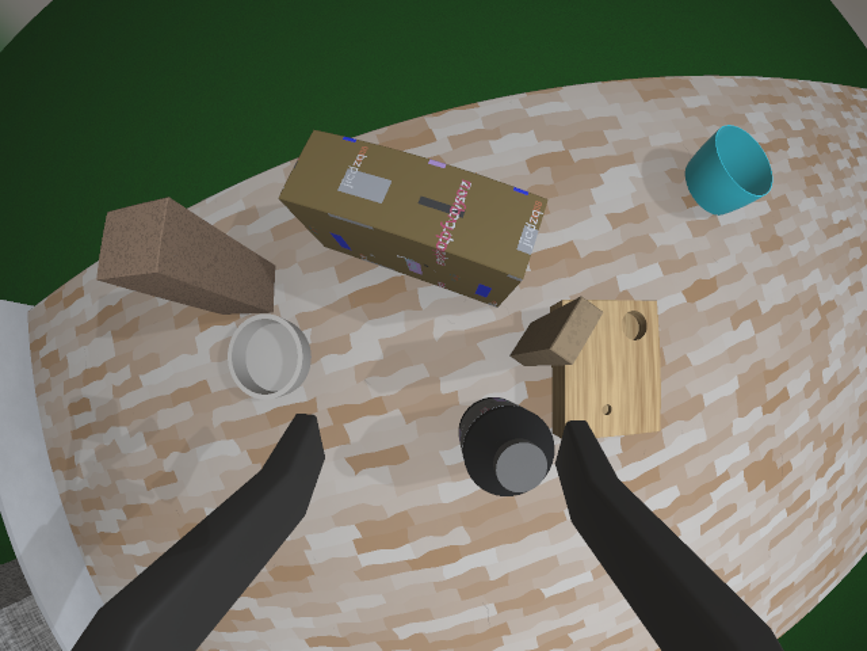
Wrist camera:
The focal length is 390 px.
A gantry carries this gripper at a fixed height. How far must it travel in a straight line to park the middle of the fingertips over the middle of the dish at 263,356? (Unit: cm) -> 16cm.
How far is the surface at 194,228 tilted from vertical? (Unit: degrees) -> 0 deg.
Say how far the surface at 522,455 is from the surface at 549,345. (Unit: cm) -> 6cm.
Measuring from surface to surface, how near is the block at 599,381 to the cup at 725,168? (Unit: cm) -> 15cm.
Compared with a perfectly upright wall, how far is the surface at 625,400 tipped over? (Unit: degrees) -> 90 deg.
